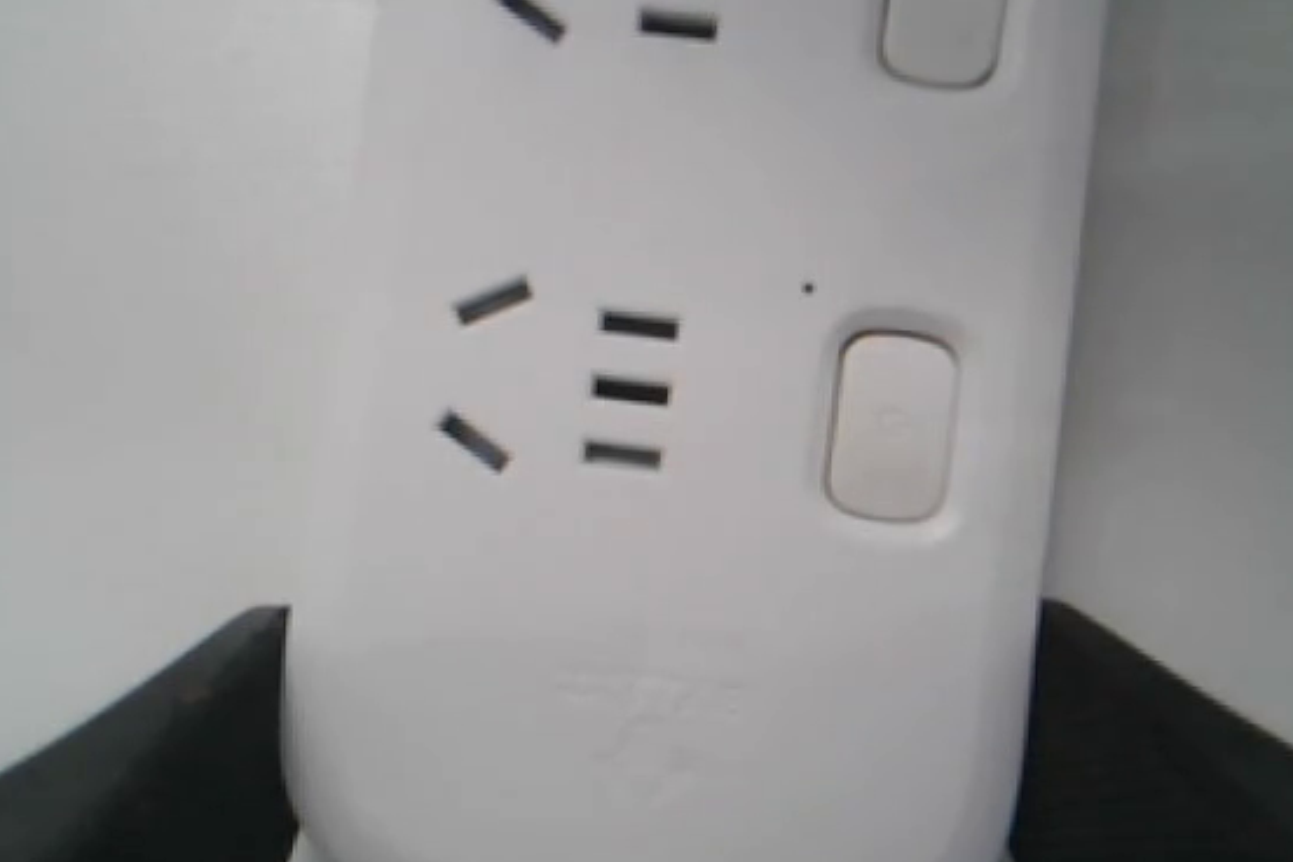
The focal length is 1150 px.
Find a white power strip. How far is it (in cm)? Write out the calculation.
Pixel: (661, 642)
Endpoints: (343, 367), (1053, 447)
Size in pixels = sqrt((1053 - 343)^2 + (447 - 367)^2) = 714 px
Actual size ≈ 7.0 cm
Distance = focal length * actual size / size in pixels = 1150 * 7.0 / 714 = 11.3 cm
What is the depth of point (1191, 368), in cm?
14.3
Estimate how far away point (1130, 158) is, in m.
0.144
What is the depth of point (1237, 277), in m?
0.143
